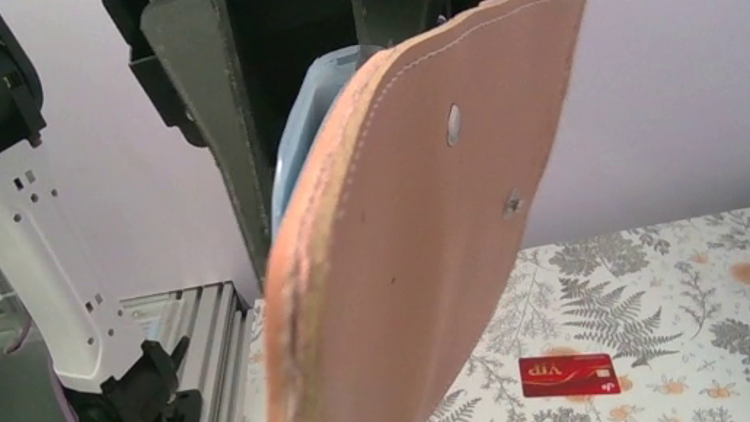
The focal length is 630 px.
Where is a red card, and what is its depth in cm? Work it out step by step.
Position in the image: (557, 376)
Opposite edges: (522, 377), (614, 373)
Size in pixels = sqrt((614 - 522)^2 + (377 - 373)^2) = 92 px
Real size ≈ 8.4 cm
Depth = focal length * real size / size in pixels = 630 * 8.4 / 92 = 57.5 cm
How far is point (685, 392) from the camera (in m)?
0.550
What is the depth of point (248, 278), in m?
0.860
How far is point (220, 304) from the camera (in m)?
0.822
